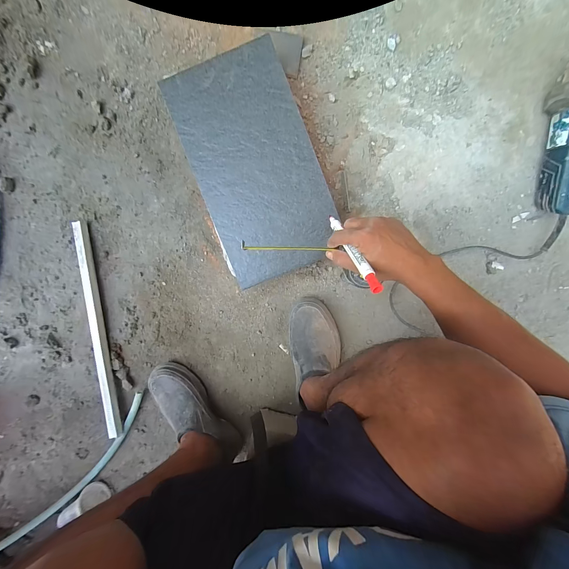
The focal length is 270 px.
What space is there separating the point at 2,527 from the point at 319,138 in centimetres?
117.3

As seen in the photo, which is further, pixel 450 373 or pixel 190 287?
pixel 190 287

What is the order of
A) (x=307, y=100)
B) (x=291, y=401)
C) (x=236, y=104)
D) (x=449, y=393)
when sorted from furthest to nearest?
(x=291, y=401), (x=307, y=100), (x=236, y=104), (x=449, y=393)

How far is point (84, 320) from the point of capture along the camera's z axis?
1.985 ft

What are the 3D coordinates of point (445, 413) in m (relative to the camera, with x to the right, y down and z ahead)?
(0.105, 0.084, 0.173)

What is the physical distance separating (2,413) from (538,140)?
51.66 inches

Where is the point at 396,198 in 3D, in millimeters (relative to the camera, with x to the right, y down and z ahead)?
(234, -180, 555)

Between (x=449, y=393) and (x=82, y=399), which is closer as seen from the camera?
(x=449, y=393)

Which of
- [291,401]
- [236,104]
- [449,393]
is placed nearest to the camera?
[449,393]

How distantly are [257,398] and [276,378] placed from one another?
0.067 metres

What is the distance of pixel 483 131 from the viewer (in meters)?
0.525

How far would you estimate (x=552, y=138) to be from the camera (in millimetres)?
498

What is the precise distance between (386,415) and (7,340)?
824 mm

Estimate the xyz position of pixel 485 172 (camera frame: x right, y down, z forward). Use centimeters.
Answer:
(40.3, -22.5, 53.5)

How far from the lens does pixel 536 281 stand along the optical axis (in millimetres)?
571

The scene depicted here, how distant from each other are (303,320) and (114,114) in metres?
0.605

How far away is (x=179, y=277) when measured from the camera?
59.8 centimetres

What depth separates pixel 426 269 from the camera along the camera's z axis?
33.7 centimetres

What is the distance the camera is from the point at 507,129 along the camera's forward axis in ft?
1.708

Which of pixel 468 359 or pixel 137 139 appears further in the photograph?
pixel 137 139

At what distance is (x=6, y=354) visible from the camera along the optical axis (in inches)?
24.49

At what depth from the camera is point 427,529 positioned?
17.8 cm

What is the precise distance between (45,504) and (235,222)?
2.674 feet
